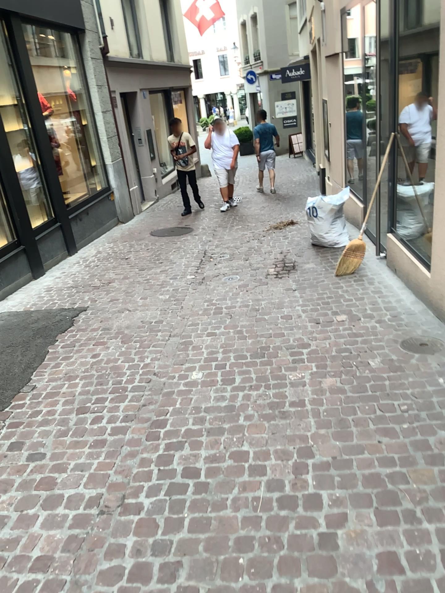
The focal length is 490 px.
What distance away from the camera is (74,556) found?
6.45 feet

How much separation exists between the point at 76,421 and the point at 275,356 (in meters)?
1.36

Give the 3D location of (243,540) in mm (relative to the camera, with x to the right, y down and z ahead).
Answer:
(86, 984, 1936)

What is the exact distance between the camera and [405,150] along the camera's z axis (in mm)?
4449

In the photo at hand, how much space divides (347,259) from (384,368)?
6.31 ft

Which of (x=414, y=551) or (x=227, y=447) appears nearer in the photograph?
(x=414, y=551)

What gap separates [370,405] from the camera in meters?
2.68

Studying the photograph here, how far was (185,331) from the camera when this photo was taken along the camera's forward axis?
3994mm

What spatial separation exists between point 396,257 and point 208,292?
177cm

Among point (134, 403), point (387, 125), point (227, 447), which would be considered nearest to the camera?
point (227, 447)

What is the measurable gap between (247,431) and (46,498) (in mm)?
1034

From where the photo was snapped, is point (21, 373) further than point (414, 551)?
Yes

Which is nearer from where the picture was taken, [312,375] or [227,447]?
[227,447]

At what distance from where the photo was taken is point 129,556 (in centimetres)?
194

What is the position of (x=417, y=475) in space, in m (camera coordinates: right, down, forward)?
(0.85, 0.81, 2.14)

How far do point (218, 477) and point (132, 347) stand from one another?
5.64 ft

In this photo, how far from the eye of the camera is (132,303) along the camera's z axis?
187 inches

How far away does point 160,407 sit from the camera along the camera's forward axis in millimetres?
2951

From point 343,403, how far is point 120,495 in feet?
4.19

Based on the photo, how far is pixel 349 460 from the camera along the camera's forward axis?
2.28m

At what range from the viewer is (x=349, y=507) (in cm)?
202

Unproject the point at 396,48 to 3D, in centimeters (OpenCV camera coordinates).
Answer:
(147, -204, 414)

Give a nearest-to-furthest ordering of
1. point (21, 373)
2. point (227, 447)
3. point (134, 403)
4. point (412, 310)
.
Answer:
point (227, 447), point (134, 403), point (21, 373), point (412, 310)
